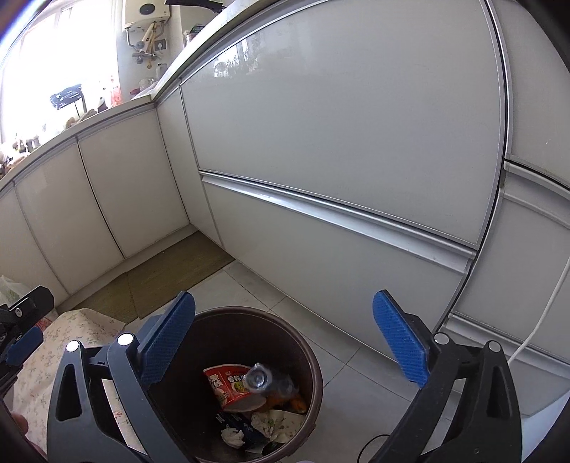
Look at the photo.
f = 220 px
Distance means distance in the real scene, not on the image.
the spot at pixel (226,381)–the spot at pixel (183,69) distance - 0.766 meters
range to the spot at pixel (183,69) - 0.438 meters
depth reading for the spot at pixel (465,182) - 0.162 meters
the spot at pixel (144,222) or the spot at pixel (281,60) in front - the spot at pixel (281,60)
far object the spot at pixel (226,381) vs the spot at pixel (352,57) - the spot at pixel (226,381)
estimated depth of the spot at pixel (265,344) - 0.354 meters
